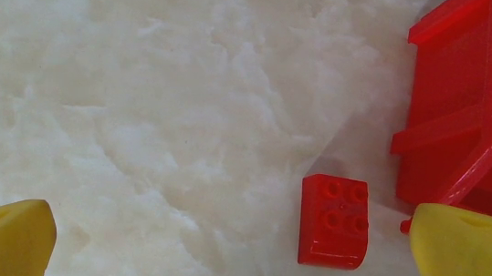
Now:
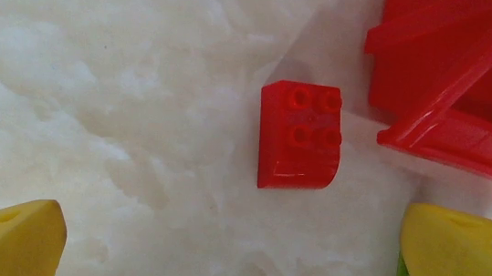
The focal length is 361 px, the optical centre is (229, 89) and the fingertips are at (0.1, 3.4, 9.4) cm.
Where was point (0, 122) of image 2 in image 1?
[111, 193]
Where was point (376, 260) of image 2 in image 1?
out of view
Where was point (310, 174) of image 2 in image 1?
[342, 255]
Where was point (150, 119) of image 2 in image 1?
[215, 199]
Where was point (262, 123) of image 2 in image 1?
[302, 208]
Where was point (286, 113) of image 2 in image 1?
[321, 200]
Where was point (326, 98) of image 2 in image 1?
[355, 190]
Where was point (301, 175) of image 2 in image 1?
[334, 255]
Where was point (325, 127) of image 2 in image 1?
[354, 215]
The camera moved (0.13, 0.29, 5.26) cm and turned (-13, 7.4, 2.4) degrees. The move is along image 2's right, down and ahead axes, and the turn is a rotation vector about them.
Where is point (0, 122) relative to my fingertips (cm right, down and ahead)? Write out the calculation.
Match in image 1: (111, 193)
Lens distortion: small
Without the rotation = (111, 193) rotated by (13, -7.4, -2.4) degrees = (66, 117)
Shift in x = 66 - 0 = 66 px
Pixels from centre = 66 - 229 = -163 px
Depth = (focal length · move right - pixels from centre · move ahead) / shift = (361 · 0.13 - (-163) · 5.26) / 66 = (46.93 - (-857.38)) / 66 = 904.31 / 66 = 13.7 cm
Right of the camera = (x - centre x) · depth / focal length = (0 - 229) · 13.7 / 361 = -8.7 cm
Down from the camera = (y - centre y) · depth / focal length = (122 - 89) · 13.7 / 361 = 1.3 cm
From the fingertips = (right, down, depth) - fingertips = (-8.7, 1.3, 13.7) - (0.1, 3.4, 9.4) = (-8.8, -2.1, 4.3) cm
Would closing now pinch that exact spot? no
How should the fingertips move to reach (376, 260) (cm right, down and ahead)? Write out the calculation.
Match in image 1: out of view, so can't triangulate
Depth ≈ 18.1 cm
Right of the camera ≈ 7.5 cm
Down from the camera ≈ 8.7 cm
From the fingertips = (right, down, depth) - fingertips = (7.5, 8.7, 18.1) - (0.1, 3.4, 9.4) = (7.4, 5.3, 8.7) cm
Would closing now pinch that exact spot? no
